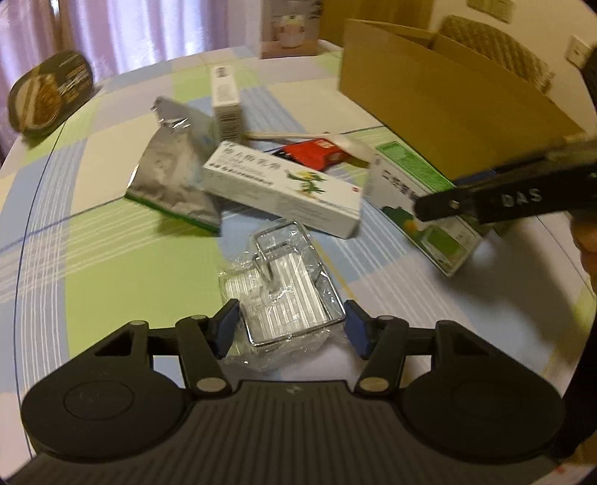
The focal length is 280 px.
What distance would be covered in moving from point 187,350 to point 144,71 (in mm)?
620

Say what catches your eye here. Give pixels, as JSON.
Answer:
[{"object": "clear plastic packet", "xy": [283, 290]}]

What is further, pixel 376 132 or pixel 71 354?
pixel 376 132

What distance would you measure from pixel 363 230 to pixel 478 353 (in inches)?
6.75

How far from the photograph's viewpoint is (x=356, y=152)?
0.907 ft

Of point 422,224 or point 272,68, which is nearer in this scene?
point 422,224

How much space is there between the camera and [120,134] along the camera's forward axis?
308mm

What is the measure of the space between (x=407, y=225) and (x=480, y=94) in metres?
0.155

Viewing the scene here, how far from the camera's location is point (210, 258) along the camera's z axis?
207 millimetres

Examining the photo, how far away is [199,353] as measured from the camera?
0.245 feet

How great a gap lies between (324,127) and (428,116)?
5.19 inches

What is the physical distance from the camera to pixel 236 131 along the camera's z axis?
9.56 inches

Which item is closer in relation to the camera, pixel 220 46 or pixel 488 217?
pixel 488 217

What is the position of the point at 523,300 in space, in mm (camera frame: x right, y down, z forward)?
(221, 60, 196)

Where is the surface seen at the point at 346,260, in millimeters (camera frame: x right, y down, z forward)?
(40, 17, 214)

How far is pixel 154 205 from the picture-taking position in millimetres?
183

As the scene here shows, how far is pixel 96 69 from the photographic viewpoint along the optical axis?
86.3cm

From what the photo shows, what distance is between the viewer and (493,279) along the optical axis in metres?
0.209
